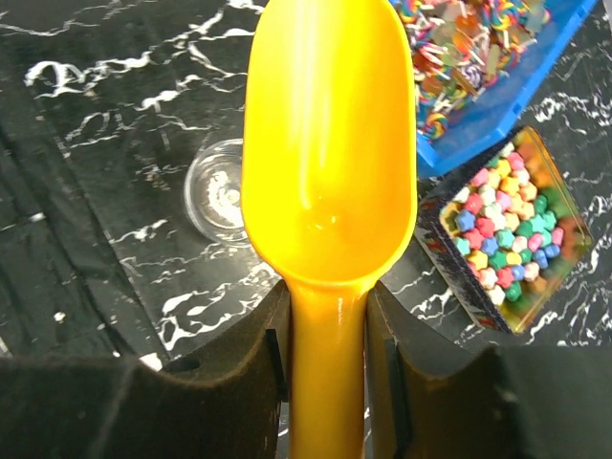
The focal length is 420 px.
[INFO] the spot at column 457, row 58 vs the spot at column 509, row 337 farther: the spot at column 509, row 337
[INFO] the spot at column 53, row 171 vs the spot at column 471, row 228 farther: the spot at column 471, row 228
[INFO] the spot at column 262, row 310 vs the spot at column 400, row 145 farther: the spot at column 400, row 145
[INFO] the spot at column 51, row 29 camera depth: 0.329 m
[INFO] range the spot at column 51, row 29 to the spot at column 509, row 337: 0.550 m
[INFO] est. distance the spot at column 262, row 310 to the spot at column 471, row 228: 0.393 m
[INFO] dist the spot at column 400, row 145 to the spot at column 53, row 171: 0.297 m
